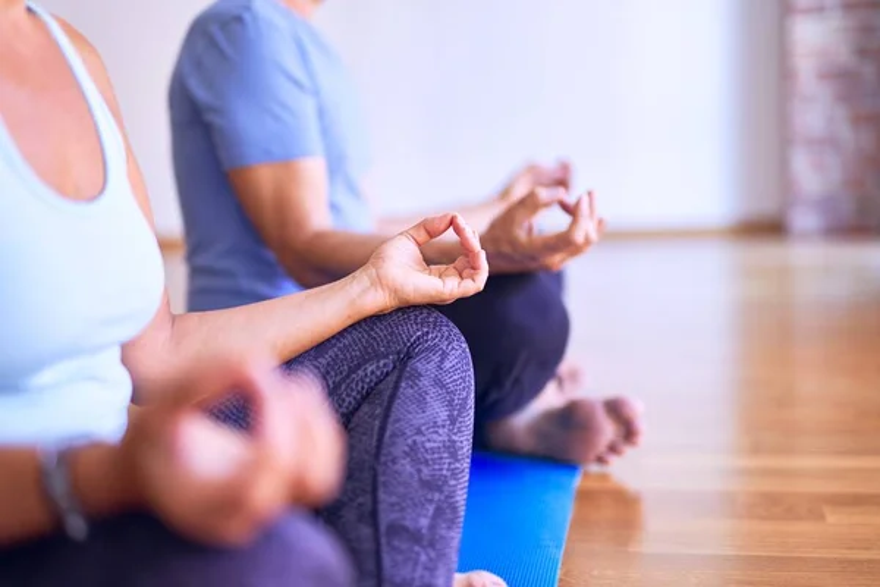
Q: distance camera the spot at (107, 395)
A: about 1242 mm
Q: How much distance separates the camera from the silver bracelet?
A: about 1053 mm
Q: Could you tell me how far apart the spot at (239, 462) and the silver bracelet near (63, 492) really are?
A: about 138 mm
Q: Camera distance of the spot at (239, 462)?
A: about 990 mm
